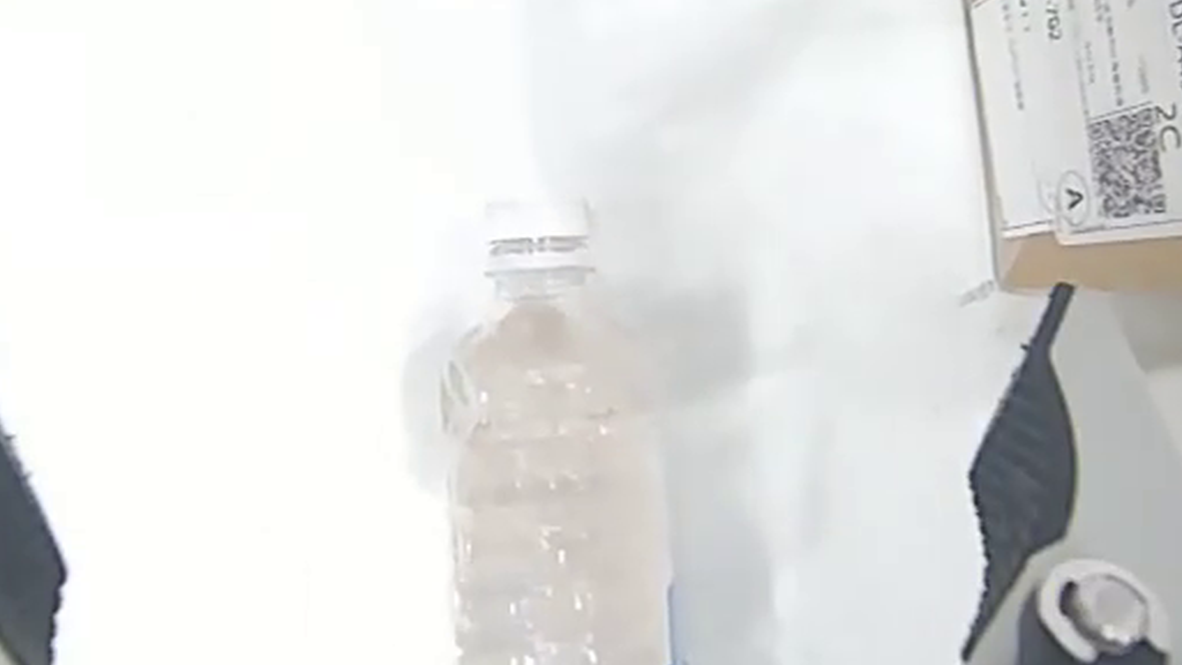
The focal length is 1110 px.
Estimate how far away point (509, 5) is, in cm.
34.9
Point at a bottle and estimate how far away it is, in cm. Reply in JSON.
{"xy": [555, 488], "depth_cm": 28.9}
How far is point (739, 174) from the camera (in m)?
0.35
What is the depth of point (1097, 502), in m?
0.10
